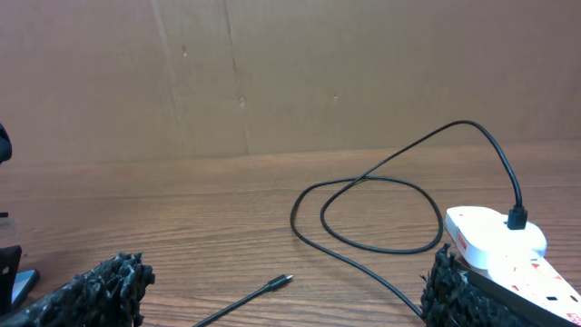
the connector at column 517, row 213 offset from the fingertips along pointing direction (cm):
16.4
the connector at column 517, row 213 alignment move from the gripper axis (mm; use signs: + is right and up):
220, -90
